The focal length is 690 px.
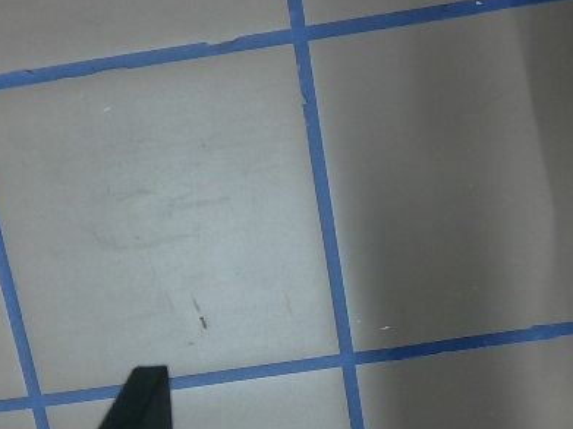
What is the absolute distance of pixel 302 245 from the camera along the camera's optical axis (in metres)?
0.49

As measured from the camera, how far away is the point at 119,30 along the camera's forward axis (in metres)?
0.47

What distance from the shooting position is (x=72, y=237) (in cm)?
50.3

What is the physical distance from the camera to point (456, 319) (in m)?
0.49

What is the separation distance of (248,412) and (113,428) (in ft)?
1.37

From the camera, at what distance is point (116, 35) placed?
47.4cm

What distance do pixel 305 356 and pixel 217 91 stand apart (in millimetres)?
203

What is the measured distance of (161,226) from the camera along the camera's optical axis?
497mm

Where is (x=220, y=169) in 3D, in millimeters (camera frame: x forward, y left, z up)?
(486, 46, 32)

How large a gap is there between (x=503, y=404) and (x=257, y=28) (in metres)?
0.33

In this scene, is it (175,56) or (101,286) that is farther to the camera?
(101,286)

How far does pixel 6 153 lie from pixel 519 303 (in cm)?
38.2

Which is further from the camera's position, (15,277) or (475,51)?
(15,277)

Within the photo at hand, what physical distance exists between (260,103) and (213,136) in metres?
0.04

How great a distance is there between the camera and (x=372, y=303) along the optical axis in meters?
0.50

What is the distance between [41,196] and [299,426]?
254 millimetres

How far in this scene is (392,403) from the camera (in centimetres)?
51.1

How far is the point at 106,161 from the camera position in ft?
1.61

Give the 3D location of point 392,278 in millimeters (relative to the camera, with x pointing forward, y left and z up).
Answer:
(493, -76, -47)

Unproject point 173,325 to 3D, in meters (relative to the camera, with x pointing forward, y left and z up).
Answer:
(0.511, 0.083, -0.082)

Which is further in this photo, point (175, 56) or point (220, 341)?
point (220, 341)
